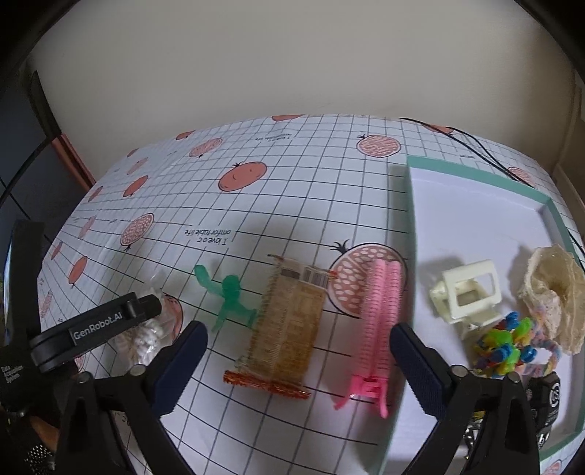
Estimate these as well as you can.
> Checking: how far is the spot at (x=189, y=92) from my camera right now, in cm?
roughly 41.8 centimetres
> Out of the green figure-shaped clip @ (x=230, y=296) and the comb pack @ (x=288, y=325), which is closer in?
the comb pack
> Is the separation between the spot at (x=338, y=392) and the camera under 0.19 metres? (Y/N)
Y
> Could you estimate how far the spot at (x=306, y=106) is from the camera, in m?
roughly 0.397 metres
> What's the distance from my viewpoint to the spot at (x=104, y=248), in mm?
roughly 277 millimetres
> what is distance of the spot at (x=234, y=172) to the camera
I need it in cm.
roughly 29.8 centimetres
